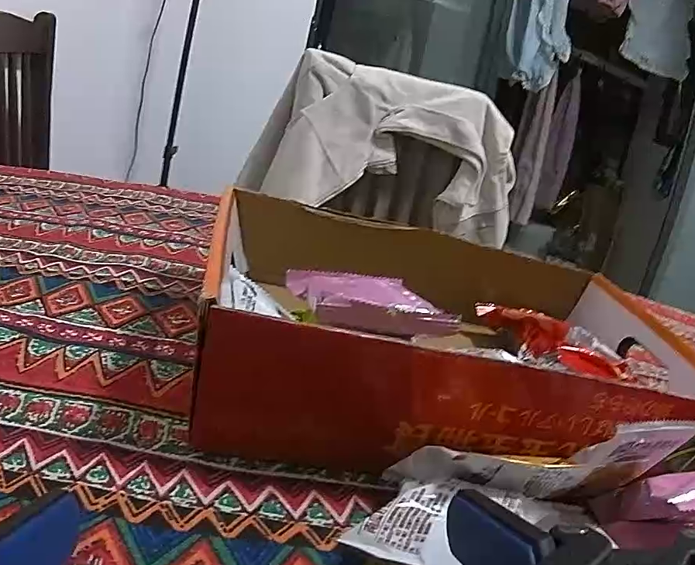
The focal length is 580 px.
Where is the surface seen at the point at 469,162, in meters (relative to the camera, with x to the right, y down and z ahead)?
(0.261, -0.257, 1.201)

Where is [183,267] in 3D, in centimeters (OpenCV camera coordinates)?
(-12.4, -1.2, 42.9)

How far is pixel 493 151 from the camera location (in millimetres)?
1212

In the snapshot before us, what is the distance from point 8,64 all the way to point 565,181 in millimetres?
3482

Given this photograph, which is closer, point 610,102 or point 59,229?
point 59,229

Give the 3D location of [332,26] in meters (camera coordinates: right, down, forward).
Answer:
(-0.029, -0.870, 1.835)

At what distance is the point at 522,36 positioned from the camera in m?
2.399

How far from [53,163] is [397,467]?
3.962 feet

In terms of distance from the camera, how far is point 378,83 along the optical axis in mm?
1166

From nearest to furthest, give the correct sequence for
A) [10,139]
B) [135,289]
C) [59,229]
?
1. [135,289]
2. [59,229]
3. [10,139]

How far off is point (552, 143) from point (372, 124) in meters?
2.338

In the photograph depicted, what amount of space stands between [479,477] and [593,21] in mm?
3198

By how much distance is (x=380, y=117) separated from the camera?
1175 mm

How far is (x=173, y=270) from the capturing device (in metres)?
0.420

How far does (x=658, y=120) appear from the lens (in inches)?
136.77

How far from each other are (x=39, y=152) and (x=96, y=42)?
417 millimetres

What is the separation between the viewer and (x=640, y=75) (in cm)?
319.5

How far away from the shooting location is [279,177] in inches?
45.51

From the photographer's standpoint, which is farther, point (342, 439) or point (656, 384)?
point (656, 384)

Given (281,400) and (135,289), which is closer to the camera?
(281,400)

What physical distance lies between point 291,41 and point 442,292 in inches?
61.08

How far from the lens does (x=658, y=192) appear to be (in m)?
3.298

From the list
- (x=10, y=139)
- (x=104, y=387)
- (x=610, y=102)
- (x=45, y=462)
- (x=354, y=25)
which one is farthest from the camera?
(x=610, y=102)
